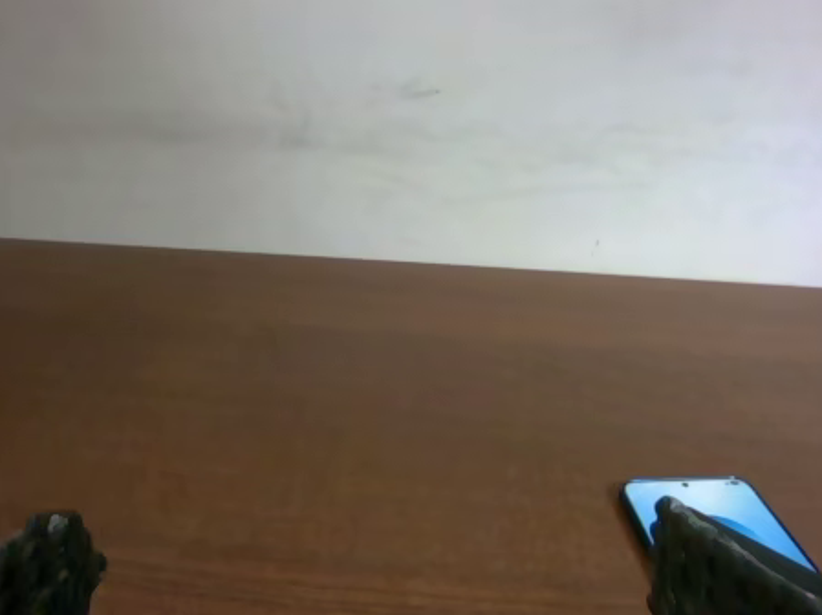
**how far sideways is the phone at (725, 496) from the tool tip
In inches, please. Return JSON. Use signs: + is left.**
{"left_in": -7.6}

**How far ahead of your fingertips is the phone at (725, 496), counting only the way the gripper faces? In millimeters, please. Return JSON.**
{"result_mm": 185}

